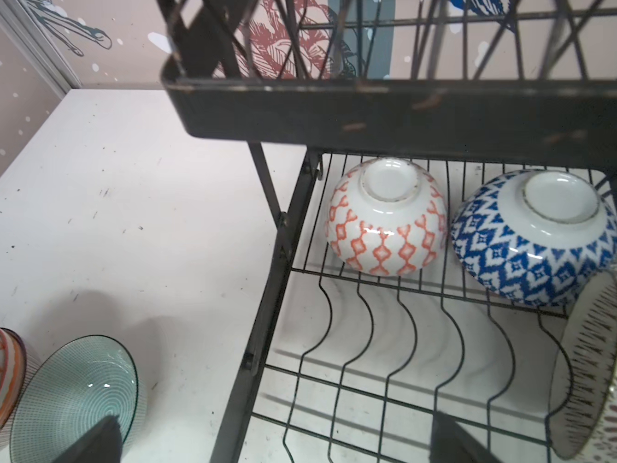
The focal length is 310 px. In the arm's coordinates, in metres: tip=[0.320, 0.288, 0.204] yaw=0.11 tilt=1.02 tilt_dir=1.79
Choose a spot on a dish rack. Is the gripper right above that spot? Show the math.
Dish rack: at (332, 424)
Spot straight below the gripper: (320, 448)
Error right in the image ≈ 0.011 m
Error up in the image ≈ 0.017 m
Image right, in the arm's axes = (cos(yaw), sin(yaw)) = (cos(0.11), sin(0.11)) = (0.994, 0.110)
Image up, in the arm's axes = (-sin(yaw), cos(yaw)) = (-0.110, 0.994)
Move = error right × image right + error up × image up = 0.011 × (0.994, 0.110) + 0.017 × (-0.110, 0.994) = (0.009, 0.018) m
Goal = tip + move = (0.320, 0.288) + (0.009, 0.018) = (0.329, 0.306) m
Length of the move = √(0.009² + 0.018²) = 0.02012 m
Lined up (within 0.02 m)? 0.02012 ≥ 0.02, so no
